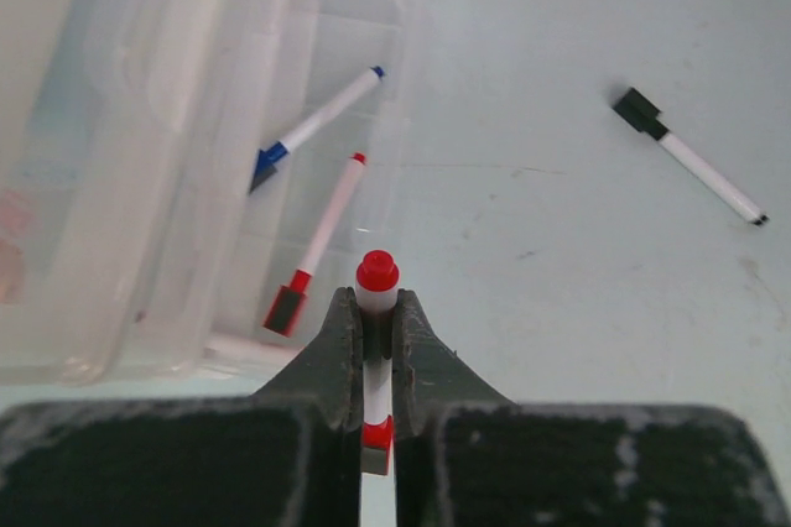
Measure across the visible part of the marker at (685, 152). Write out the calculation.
True size ≈ 10.4 cm
Opposite edges: (622, 98), (766, 221)
Size in pixels = √((766 - 622)² + (221 - 98)²) = 189 px
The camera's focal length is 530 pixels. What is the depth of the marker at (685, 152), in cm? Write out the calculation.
Depth = focal length × true size / size in pixels = 530 × 10.4 / 189 = 29.2 cm
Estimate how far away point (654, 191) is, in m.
0.301
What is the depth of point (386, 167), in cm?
30.6
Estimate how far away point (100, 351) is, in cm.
15.3
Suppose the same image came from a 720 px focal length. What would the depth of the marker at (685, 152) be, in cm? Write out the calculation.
Depth = focal length × true size / size in pixels = 720 × 10.4 / 189 = 39.6 cm
